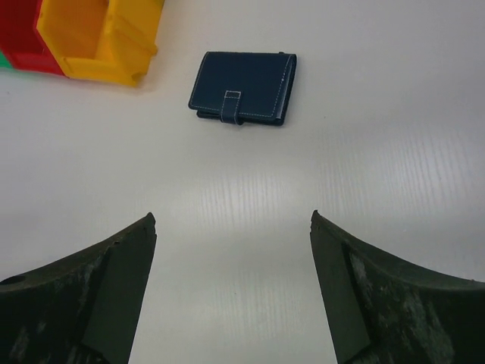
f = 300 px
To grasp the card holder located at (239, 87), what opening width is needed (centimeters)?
7.6 cm
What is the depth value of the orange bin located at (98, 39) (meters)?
0.422 m
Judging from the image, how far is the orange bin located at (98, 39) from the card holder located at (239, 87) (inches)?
10.0 in
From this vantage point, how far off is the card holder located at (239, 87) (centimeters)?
31.4 cm
